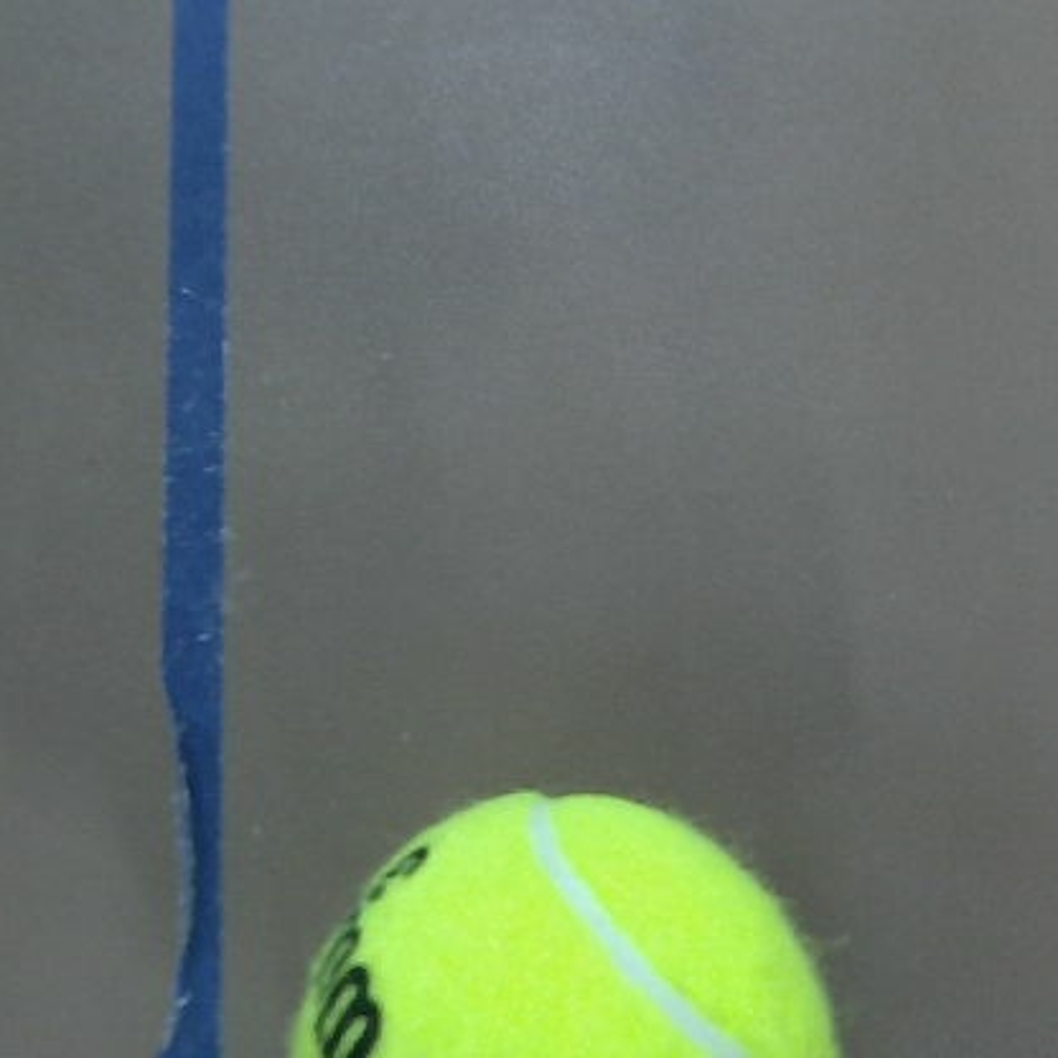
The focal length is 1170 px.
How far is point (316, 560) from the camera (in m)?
0.200
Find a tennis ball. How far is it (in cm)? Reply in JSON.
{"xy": [578, 924], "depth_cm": 14.5}
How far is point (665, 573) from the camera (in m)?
0.202
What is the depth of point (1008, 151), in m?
0.220
